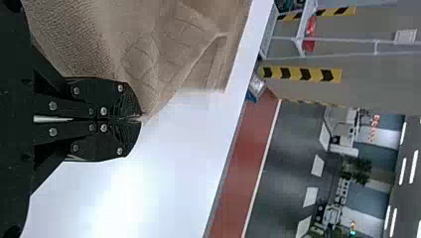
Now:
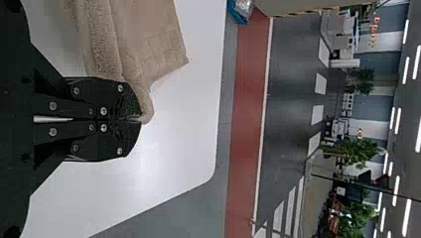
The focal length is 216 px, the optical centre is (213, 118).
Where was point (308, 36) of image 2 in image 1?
[311, 118]
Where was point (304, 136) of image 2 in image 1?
[294, 217]
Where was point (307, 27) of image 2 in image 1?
[312, 110]
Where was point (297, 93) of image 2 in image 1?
[293, 172]
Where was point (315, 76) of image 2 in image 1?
[313, 157]
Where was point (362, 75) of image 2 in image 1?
[359, 164]
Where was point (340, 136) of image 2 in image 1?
[331, 225]
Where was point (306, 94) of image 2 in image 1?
[302, 174]
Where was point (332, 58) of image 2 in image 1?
[331, 142]
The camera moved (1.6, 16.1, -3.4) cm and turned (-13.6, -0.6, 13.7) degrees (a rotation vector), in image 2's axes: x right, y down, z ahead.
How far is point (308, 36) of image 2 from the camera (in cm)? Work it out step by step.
Same point in image 1: (311, 118)
Lens distortion: small
Without the rotation = (311, 118) rotated by (13.6, 0.6, -13.7) degrees = (309, 41)
Disparity in y = 41 - 36 = 5 px, too small to triangulate
Depth by eye: about 480.1 cm
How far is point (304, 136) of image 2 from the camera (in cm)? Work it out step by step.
Same point in image 1: (294, 217)
Lens distortion: small
Without the rotation = (294, 217) rotated by (13.6, 0.6, -13.7) degrees = (305, 141)
Disparity in y = 141 - 136 = 5 px, too small to triangulate
Depth by eye: about 551.6 cm
